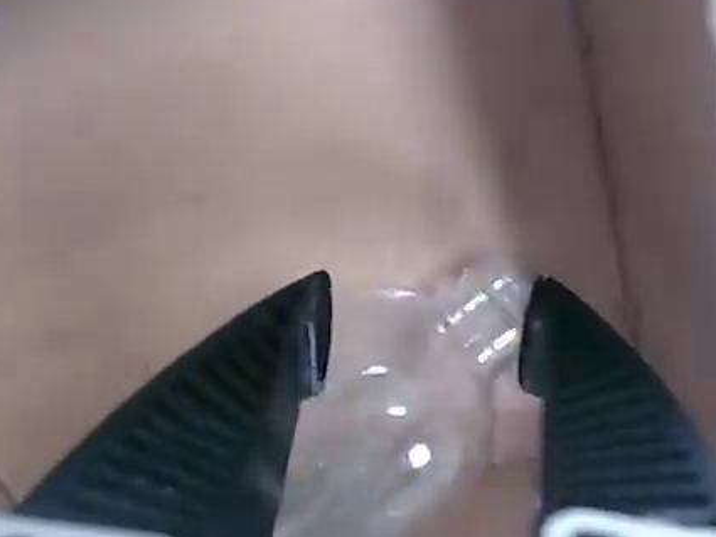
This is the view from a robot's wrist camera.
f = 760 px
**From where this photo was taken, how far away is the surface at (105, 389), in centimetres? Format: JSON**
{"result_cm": 17.3}

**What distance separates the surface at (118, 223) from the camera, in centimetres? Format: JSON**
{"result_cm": 15.3}

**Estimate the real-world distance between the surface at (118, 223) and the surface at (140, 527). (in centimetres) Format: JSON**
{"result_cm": 8.0}

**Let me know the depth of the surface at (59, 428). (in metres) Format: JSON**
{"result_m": 0.180}

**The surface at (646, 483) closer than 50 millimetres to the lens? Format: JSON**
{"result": false}

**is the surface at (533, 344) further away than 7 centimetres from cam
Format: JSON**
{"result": true}

